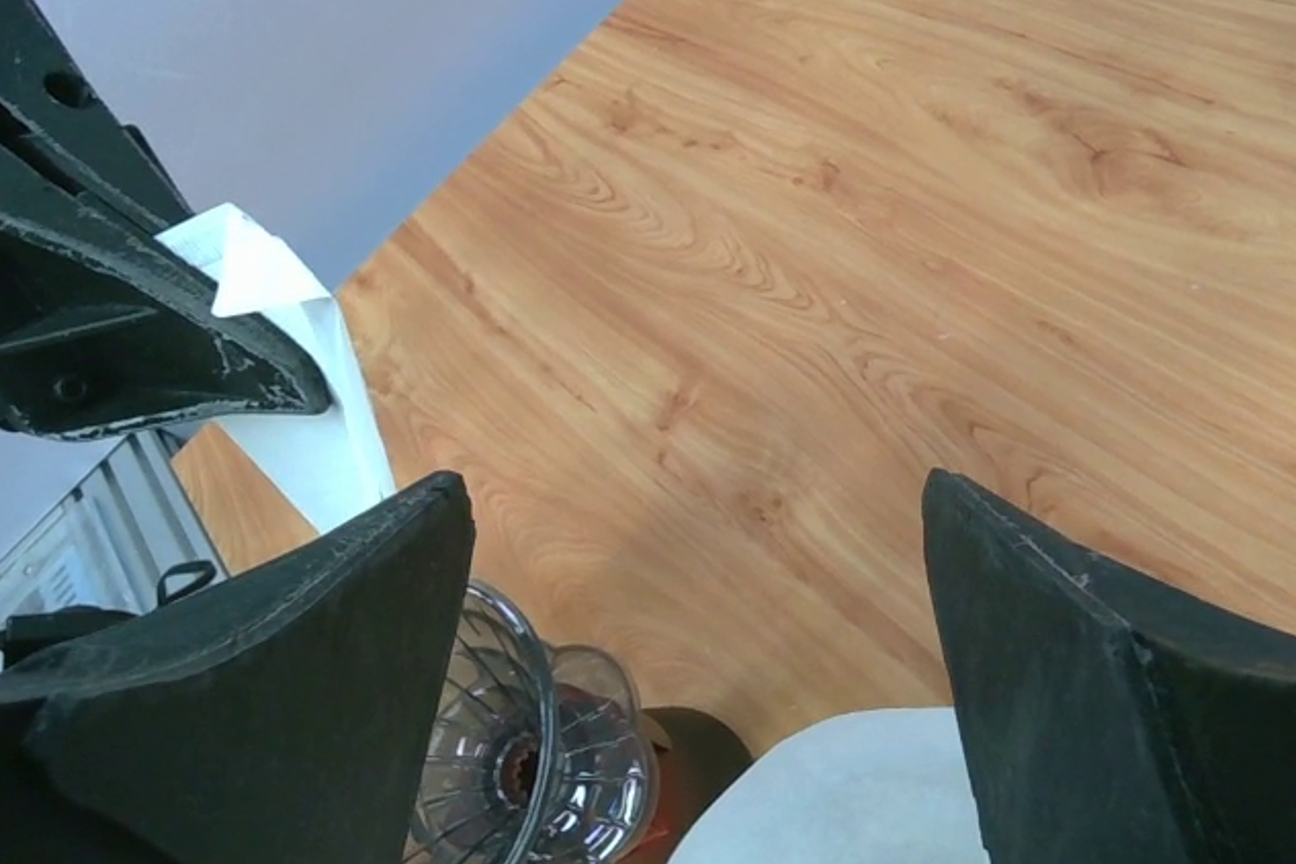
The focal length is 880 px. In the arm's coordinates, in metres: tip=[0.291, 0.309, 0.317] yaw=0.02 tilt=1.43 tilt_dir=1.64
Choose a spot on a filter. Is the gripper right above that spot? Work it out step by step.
Filter: at (541, 766)
Where the gripper would land: (926, 758)
Gap right in the image ≈ -0.076 m
Gap up in the image ≈ -0.027 m
Image right, in the arm's axes = (cos(yaw), sin(yaw)) = (cos(0.02), sin(0.02)) = (1.000, 0.020)
Image up, in the arm's axes = (-sin(yaw), cos(yaw)) = (-0.020, 1.000)
Move = gap right × image right + gap up × image up = -0.076 × (1.000, 0.020) + (-0.027) × (-0.020, 1.000) = (-0.075, -0.029) m
Goal = tip + move = (0.291, 0.309) + (-0.075, -0.029) = (0.216, 0.280) m
Length of the move = √((-0.075)² + (-0.029)²) = 0.080 m
Lined up (within 0.02 m)? 0.080 ≥ 0.02, so no
